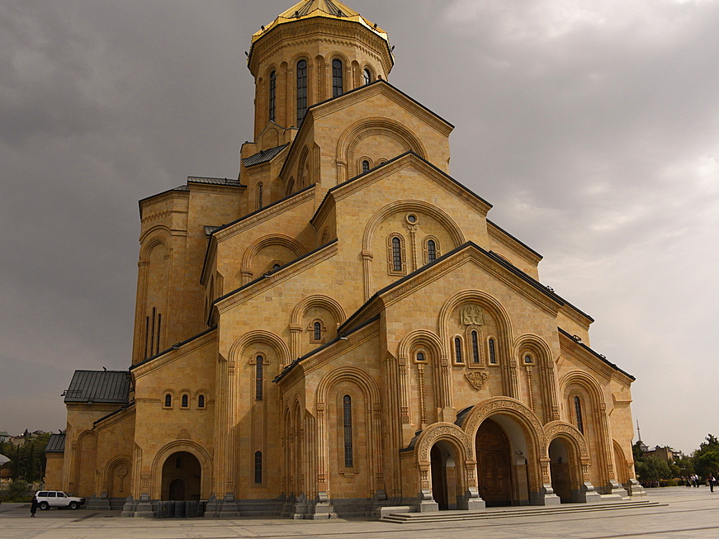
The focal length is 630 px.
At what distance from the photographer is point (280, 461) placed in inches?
967

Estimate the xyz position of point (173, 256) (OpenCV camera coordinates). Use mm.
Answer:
(-10997, -785, 36924)

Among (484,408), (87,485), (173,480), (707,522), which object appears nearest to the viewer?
(707,522)

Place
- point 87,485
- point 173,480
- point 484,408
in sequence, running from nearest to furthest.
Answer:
point 484,408, point 173,480, point 87,485

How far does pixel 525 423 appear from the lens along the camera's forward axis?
21935 millimetres

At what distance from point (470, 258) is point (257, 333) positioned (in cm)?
905

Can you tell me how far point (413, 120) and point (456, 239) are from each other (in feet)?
25.6

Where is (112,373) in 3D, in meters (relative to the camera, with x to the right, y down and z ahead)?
(-15.17, 6.39, 38.25)

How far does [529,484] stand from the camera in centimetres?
2229

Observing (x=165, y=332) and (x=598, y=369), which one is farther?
(x=165, y=332)

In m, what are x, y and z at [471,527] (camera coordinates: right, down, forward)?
(3.00, 6.89, 16.86)

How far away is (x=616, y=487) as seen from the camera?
23.2m

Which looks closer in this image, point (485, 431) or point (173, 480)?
point (485, 431)

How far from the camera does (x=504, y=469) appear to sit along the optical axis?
2316 cm

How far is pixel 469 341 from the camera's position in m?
23.6

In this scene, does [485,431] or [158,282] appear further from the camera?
[158,282]

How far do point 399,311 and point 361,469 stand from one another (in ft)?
18.8

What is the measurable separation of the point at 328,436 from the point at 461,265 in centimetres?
814

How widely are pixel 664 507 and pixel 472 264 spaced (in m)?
10.5

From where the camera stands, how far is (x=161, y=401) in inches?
1007

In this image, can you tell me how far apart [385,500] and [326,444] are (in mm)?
2724

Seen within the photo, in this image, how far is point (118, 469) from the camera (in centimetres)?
3064

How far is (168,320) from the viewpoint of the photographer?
35.6 metres
